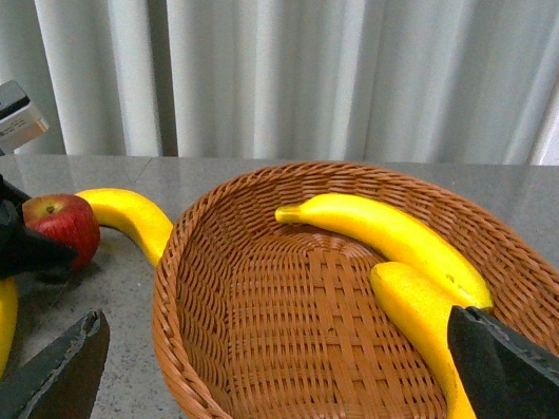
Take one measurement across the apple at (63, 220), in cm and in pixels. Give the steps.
Physical size: about 6.8 cm
Opposite edges: (39, 196), (94, 251)
Size in pixels = sqrt((94 - 39)^2 + (251 - 196)^2) = 78 px
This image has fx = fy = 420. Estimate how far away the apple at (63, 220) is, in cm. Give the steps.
Depth = focal length * physical size / size in pixels = 420 * 6.8 / 78 = 36.6 cm
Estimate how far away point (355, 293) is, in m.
0.333
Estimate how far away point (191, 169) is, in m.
0.595
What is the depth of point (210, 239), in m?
0.345
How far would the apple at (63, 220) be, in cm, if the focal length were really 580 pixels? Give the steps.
Depth = focal length * physical size / size in pixels = 580 * 6.8 / 78 = 50.6 cm
